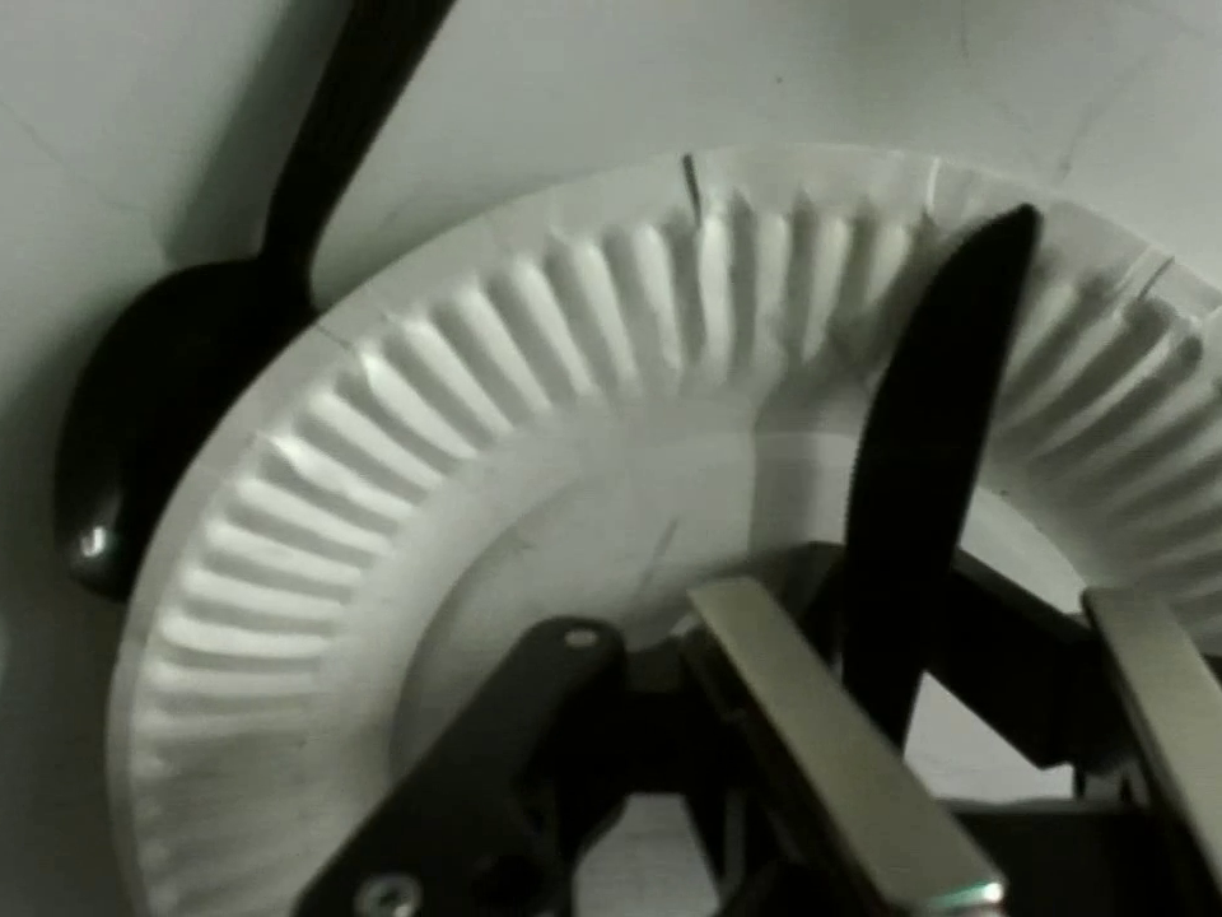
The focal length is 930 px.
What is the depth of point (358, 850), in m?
0.08
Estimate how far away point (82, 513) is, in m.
0.15
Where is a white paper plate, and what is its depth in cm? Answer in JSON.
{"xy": [274, 573], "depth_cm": 14.7}
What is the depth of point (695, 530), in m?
0.16
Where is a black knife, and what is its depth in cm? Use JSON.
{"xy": [942, 368], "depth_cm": 13.7}
